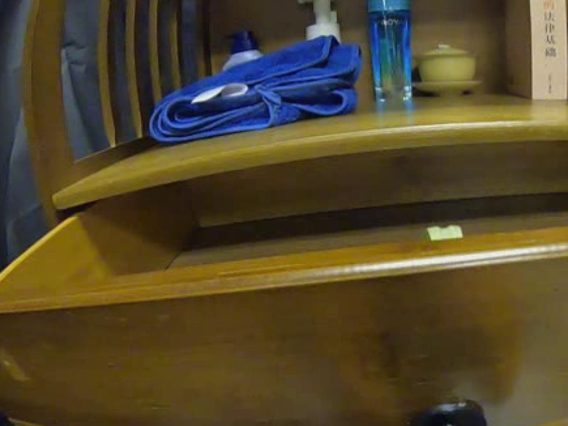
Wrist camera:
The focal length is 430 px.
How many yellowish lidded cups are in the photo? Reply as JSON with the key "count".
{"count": 1}

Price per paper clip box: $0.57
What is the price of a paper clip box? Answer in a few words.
$0.57 per box

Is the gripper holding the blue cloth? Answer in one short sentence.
No, the blue cloth is resting on the wooden surface.

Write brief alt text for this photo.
Open wooden drawer below a shelf of household items

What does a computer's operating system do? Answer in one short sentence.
It manages the computer's hardware and lets programs run.

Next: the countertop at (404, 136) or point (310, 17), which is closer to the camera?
Looking at the countertop at (404, 136) and point (310, 17), the camera sits closer to the countertop at (404, 136).

